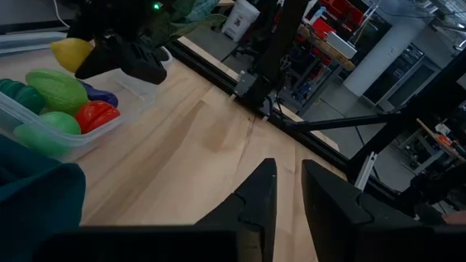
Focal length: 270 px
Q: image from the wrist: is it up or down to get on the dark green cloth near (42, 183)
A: down
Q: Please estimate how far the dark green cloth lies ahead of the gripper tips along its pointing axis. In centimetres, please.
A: 10.8
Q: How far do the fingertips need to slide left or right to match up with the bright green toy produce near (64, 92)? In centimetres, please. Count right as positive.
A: -27.4
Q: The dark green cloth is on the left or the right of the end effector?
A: left
